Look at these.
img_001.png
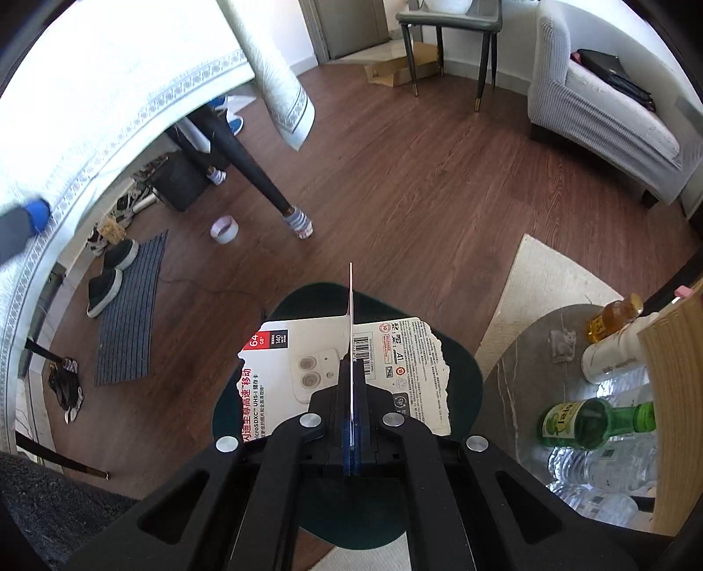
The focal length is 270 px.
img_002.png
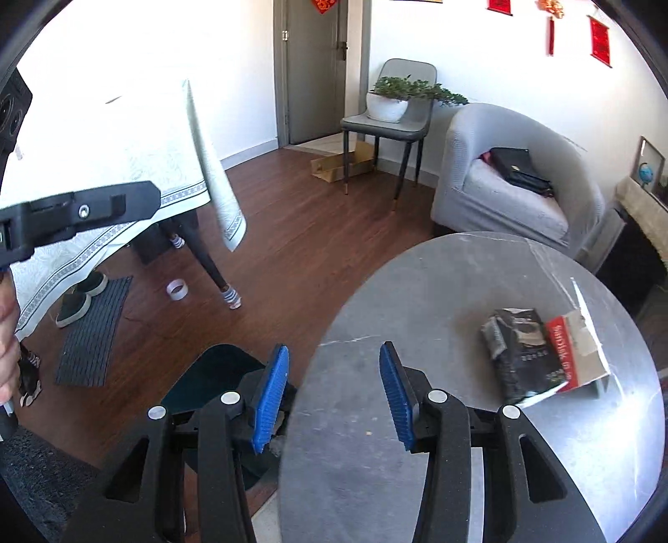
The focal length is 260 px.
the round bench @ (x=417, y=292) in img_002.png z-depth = 21 centimeters
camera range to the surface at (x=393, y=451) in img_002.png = 12 centimeters
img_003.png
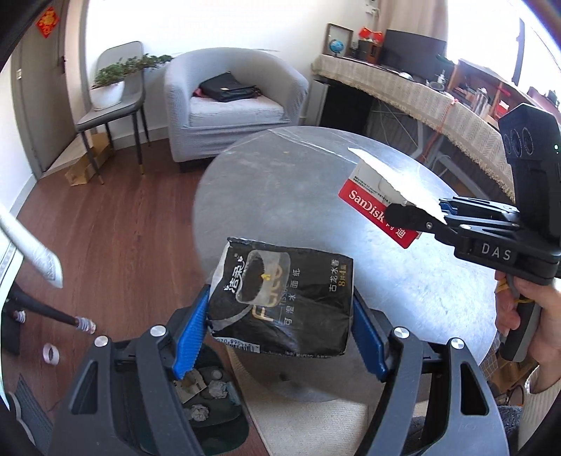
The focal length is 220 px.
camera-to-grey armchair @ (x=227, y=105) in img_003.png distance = 92 centimeters
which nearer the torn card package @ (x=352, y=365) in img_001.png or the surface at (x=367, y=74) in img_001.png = the torn card package @ (x=352, y=365) in img_001.png
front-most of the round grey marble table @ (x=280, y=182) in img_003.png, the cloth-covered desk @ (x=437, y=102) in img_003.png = the round grey marble table
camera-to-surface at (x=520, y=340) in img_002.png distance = 14 centimeters
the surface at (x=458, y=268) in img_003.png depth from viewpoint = 21 centimeters
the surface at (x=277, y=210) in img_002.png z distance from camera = 130 centimeters
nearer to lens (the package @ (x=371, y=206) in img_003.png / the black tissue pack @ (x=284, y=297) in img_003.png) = the black tissue pack
